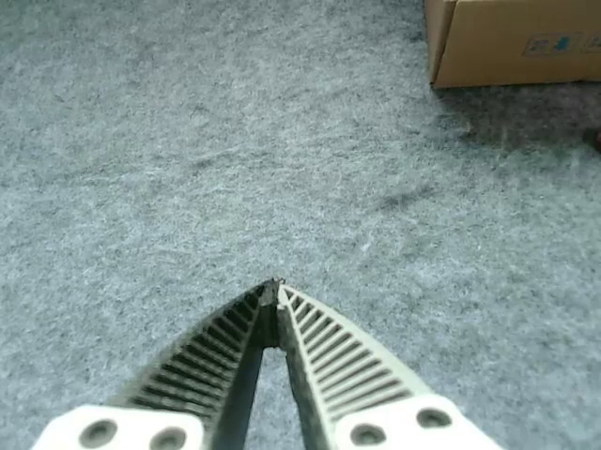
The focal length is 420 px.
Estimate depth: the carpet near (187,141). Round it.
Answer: 21 cm.
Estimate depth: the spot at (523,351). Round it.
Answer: 16 cm.
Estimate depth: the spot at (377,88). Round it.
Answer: 21 cm.
